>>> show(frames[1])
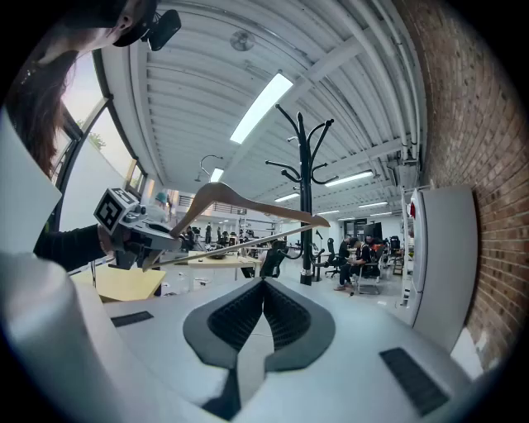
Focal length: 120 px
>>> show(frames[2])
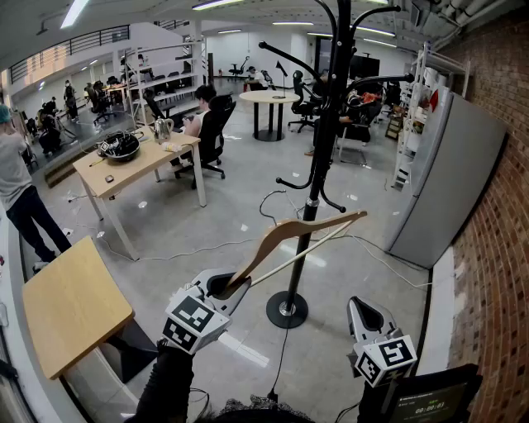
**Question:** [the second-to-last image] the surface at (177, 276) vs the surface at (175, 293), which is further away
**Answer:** the surface at (177, 276)

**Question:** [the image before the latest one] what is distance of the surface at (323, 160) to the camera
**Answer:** 2.64m

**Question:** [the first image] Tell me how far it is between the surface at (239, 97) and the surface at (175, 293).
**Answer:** 3.13m

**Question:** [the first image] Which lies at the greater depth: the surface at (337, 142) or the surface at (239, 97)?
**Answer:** the surface at (337, 142)

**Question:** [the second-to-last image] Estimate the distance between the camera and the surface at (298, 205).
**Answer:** 4.31m

